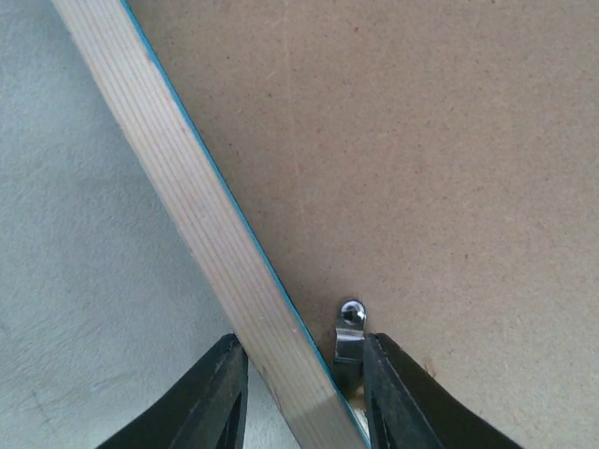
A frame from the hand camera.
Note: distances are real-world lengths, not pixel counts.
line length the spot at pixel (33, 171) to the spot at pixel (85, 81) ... 29 mm
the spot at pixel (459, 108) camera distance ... 107 mm
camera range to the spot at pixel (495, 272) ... 109 mm
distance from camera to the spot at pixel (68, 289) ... 104 mm
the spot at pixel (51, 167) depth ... 103 mm
